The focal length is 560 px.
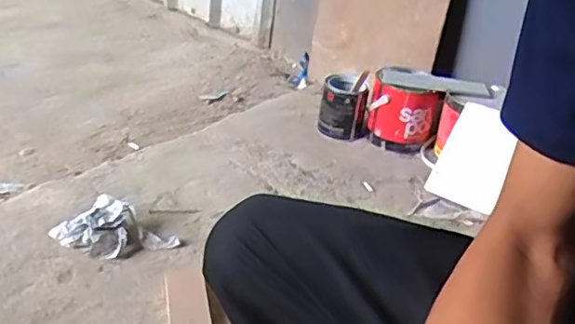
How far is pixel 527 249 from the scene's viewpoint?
0.359 m

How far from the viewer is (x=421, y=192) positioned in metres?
1.187

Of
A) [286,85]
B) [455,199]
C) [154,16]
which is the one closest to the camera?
[455,199]

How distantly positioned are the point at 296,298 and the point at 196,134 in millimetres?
889

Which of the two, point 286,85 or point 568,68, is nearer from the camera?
point 568,68

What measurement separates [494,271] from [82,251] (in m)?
0.715

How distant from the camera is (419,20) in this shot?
1.504 meters

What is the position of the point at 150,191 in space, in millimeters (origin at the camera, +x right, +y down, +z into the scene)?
(-264, 56, 1081)

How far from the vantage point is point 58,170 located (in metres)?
1.147

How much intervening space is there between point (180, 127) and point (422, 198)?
2.093ft

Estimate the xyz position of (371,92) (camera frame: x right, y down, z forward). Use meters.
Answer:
(0.203, -0.167, 1.355)

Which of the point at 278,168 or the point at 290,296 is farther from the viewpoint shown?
the point at 278,168

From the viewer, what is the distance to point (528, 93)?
0.346 metres

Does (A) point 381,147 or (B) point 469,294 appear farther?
(A) point 381,147

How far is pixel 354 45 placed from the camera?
5.296 feet

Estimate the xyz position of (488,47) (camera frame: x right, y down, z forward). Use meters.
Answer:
(0.520, -0.296, 1.461)

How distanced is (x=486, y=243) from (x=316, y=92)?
1.265m

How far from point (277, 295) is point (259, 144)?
83.5 cm

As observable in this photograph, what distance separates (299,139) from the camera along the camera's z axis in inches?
53.64

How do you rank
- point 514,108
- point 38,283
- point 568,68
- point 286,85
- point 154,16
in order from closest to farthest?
point 568,68 < point 514,108 < point 38,283 < point 286,85 < point 154,16

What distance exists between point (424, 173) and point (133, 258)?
0.669 metres

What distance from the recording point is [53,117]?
1400 mm

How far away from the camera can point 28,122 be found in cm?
135.9
